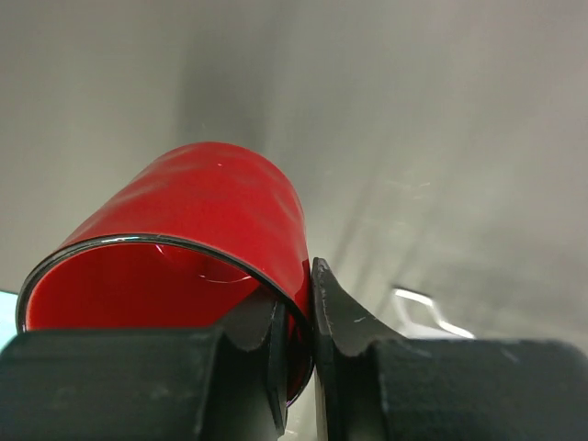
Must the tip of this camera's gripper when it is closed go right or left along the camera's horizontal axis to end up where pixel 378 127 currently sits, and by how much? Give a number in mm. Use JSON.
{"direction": "right", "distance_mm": 47}

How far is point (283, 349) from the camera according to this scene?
0.088 meters

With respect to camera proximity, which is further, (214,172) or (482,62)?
(482,62)

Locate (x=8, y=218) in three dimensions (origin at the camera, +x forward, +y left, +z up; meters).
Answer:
(0.244, 0.200, 0.002)

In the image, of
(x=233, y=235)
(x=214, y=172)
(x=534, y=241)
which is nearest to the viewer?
(x=233, y=235)

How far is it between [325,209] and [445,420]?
0.210m

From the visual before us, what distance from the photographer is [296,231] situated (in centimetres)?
13.1

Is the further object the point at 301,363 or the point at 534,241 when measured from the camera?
the point at 534,241

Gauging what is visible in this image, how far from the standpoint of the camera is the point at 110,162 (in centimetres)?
22.6

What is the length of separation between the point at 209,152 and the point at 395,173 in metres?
0.131

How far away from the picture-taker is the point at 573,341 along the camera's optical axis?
0.275m

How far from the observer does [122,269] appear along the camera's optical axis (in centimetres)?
14.6

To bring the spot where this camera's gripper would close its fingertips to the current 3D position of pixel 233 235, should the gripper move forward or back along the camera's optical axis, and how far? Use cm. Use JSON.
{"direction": "back", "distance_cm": 5.1}

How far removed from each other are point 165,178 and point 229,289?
0.075m

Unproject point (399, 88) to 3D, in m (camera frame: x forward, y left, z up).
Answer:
(0.206, -0.058, 0.076)

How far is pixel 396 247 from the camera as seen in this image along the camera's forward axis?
0.248 meters

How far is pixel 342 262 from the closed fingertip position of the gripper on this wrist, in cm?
11.0

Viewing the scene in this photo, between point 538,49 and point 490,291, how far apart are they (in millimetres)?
161

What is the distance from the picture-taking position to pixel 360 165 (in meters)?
0.225

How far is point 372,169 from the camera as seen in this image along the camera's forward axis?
226 mm

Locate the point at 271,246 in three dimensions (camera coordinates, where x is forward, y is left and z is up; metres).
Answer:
(0.107, 0.008, -0.008)

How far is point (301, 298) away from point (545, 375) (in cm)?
7.8

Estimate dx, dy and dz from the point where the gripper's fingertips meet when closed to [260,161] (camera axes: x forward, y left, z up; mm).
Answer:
(2, 17, 44)

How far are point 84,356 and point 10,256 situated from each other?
29.3 cm

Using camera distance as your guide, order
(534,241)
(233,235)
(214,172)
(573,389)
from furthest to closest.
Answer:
(534,241), (214,172), (233,235), (573,389)

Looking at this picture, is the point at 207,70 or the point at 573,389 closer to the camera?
the point at 573,389

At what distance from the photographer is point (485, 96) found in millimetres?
207
